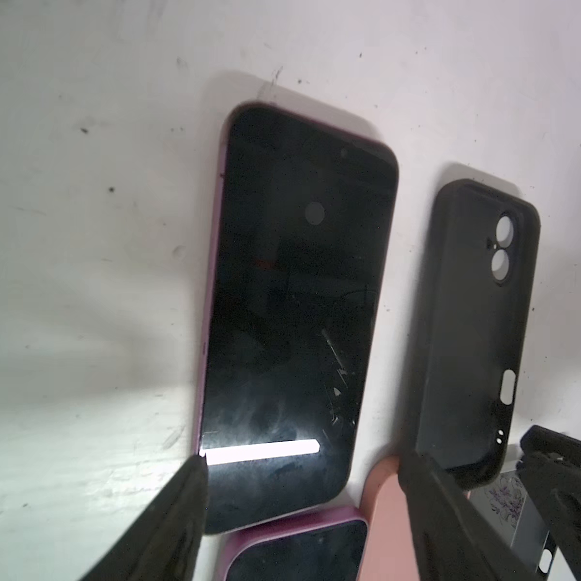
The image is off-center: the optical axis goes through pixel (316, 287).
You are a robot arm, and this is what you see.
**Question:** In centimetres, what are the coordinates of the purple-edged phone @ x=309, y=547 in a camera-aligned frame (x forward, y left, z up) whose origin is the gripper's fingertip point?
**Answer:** (5.0, 0.0, -5.7)

